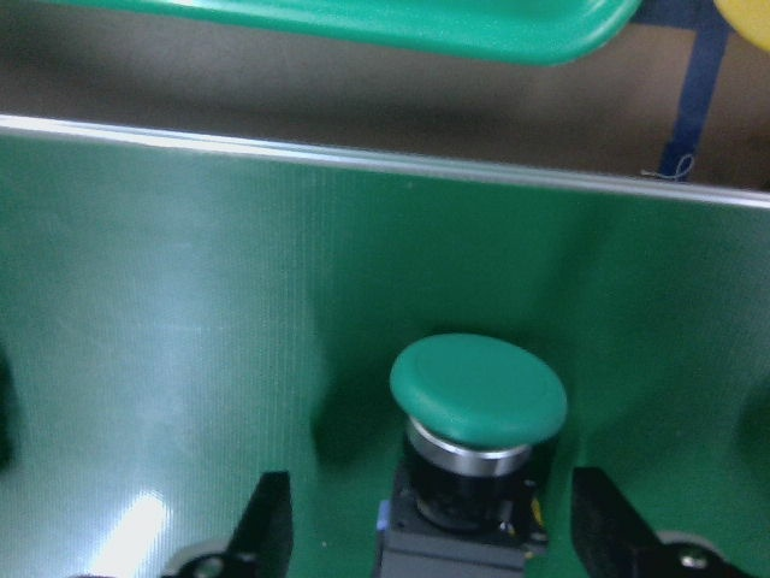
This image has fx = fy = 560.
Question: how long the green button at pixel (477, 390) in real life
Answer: ~0.040 metres.

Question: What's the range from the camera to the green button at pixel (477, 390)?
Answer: ~0.125 metres.

